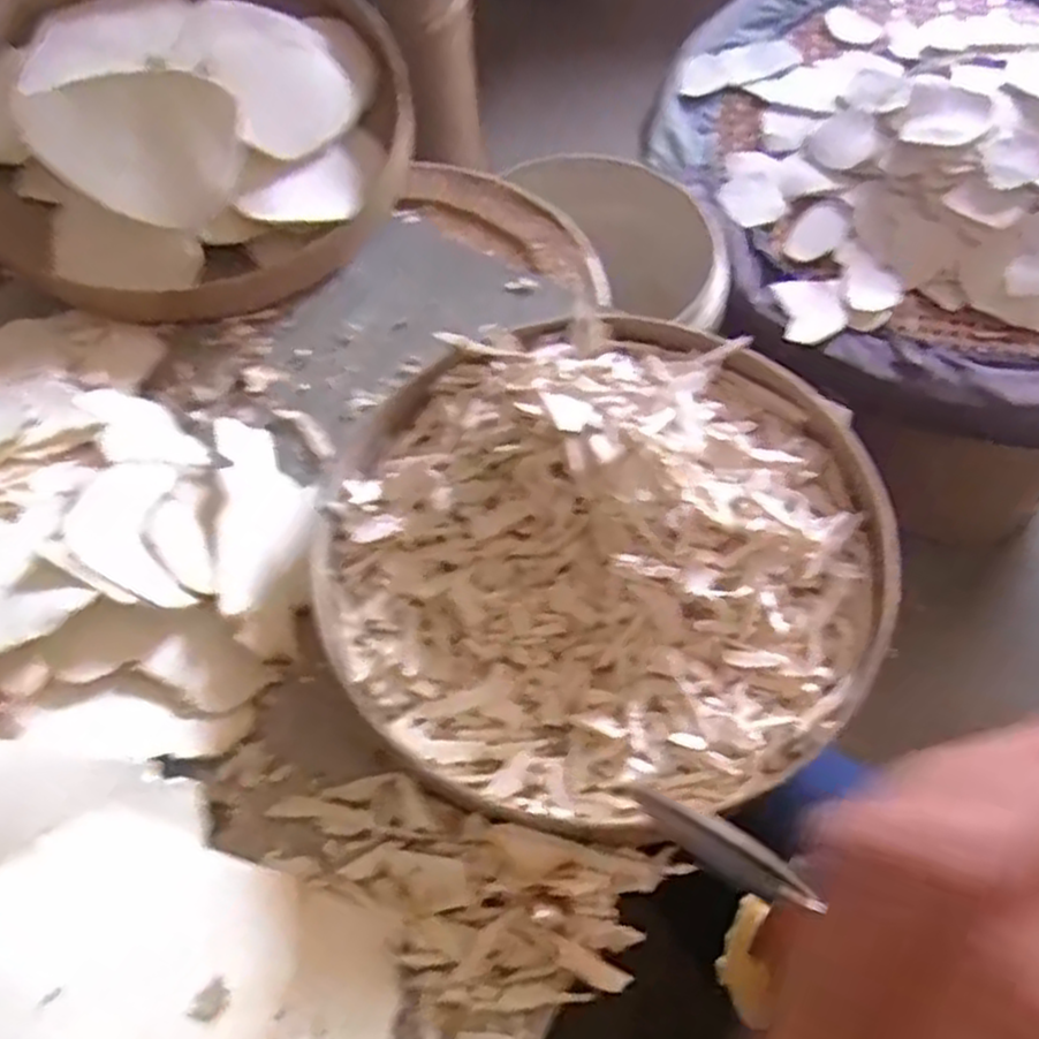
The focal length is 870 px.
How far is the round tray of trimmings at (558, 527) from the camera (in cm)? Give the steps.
Edges: (311, 578), (899, 578)
True span: about 31.8 cm
Apparent span = 899 - 311 = 588 px
Distance = focal length * true span / apparent span = 870 * 31.8 / 588 = 47.1 cm
